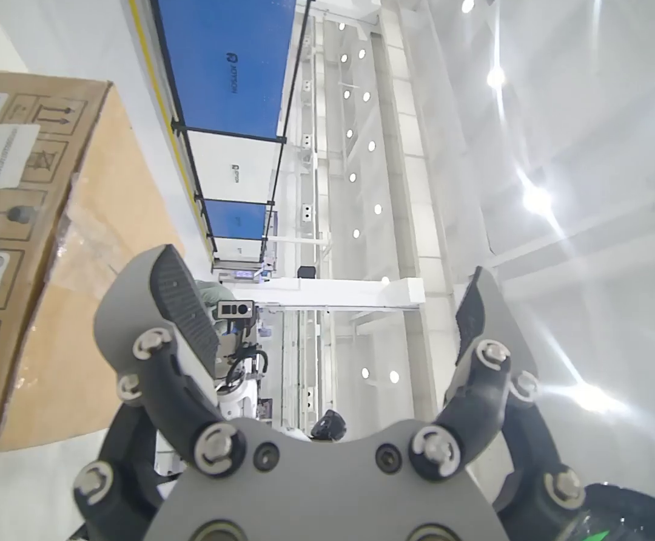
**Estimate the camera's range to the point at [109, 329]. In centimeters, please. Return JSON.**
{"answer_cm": 7.8}

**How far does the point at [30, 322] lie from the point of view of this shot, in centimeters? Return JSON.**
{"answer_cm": 14.0}

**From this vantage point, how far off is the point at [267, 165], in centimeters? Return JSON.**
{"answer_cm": 338.8}

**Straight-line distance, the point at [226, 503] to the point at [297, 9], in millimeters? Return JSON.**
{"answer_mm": 2623}

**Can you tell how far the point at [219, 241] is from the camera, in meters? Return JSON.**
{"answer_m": 5.336}

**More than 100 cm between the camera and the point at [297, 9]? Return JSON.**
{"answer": true}

